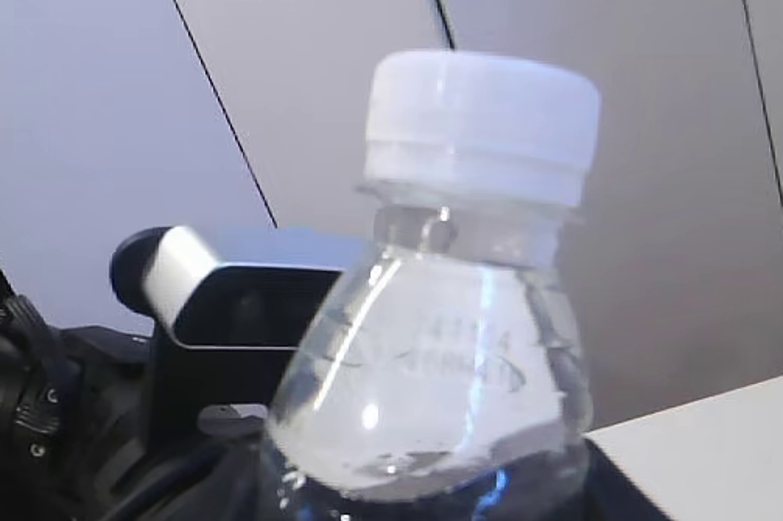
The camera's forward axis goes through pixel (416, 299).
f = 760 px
<question>camera frame is x right, y down, z forward. where is the bottle, in cm?</question>
<answer>(0.1, 1.9, 9.1)</answer>
